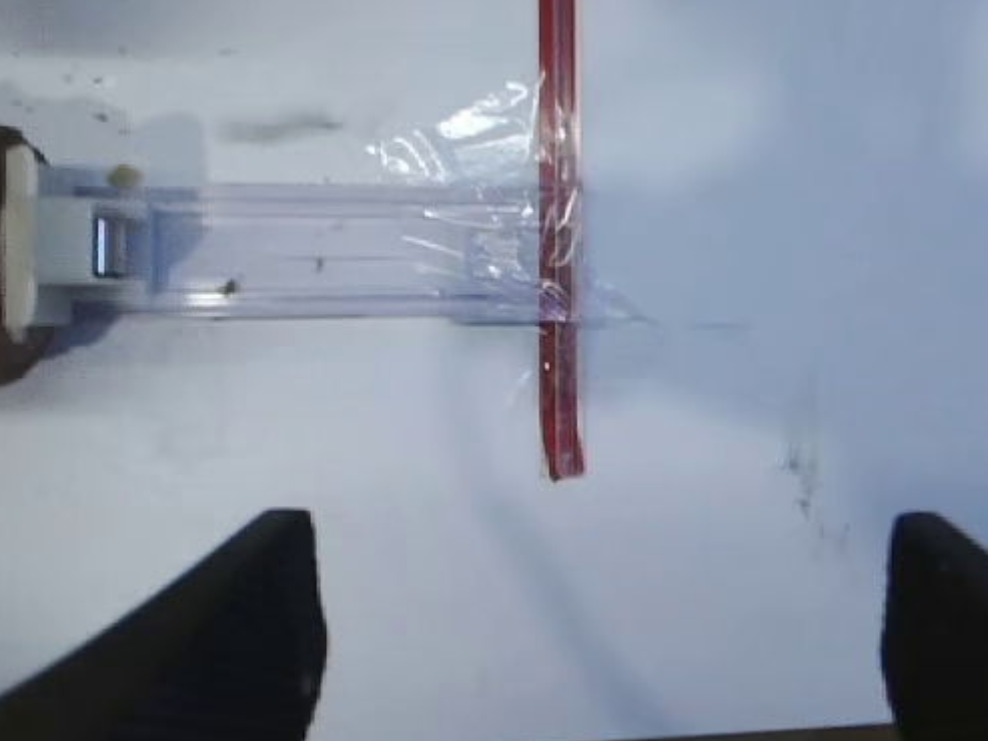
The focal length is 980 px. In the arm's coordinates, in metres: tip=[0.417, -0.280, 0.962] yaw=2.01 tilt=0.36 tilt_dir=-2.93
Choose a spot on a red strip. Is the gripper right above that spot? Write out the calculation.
Red strip: pixel (556, 167)
Where the gripper would land: (551, 417)
Error right in the image ≈ 0.001 m
Error up in the image ≈ 0.070 m
Image right, in the arm's axes = (cos(yaw), sin(yaw)) = (cos(2.01), sin(2.01)) = (-0.425, 0.905)
Image up, in the arm's axes = (-sin(yaw), cos(yaw)) = (-0.905, -0.425)
Move = error right × image right + error up × image up = 0.001 × (-0.425, 0.905) + 0.070 × (-0.905, -0.425) = (-0.064, -0.029) m
New position = tip + move = (0.417, -0.280) + (-0.064, -0.029) = (0.353, -0.309) m
Length of the move = √((-0.064)² + (-0.029)²) = 0.070 m
Lined up (within 0.02 m)? 0.070 ≥ 0.02, so no
